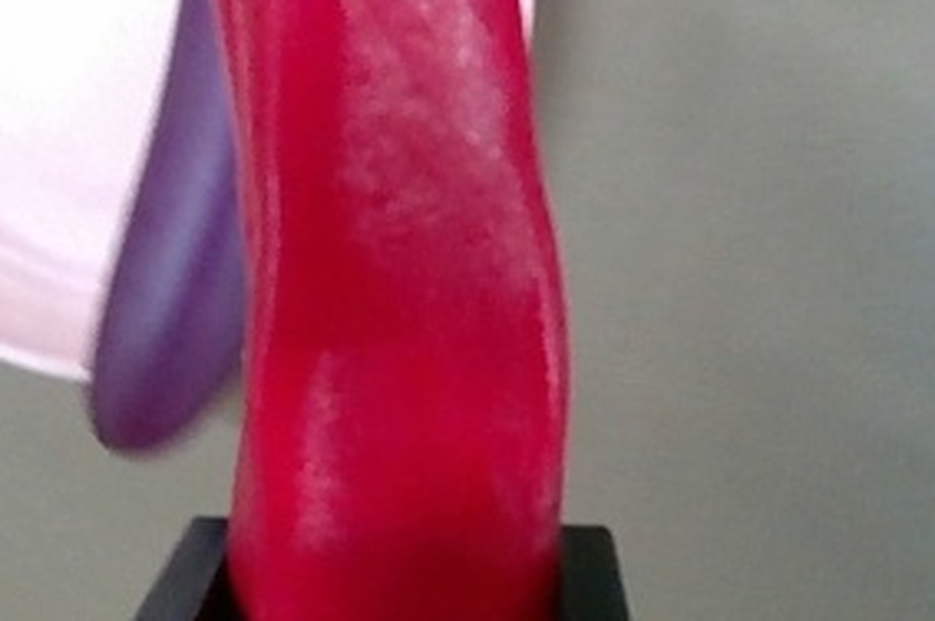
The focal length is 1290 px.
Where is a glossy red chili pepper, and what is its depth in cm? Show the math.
Location: (394, 507)
Edge pixels: (251, 303), (559, 306)
Size in the image = √((559 − 251)² + (306 − 303)²) = 308 px
Actual size ≈ 3.0 cm
Depth = focal length × actual size / size in the image = 1290 × 3.0 / 308 = 12.6 cm
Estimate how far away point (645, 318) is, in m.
0.325
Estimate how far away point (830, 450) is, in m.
0.324
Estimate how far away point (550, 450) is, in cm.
12.8
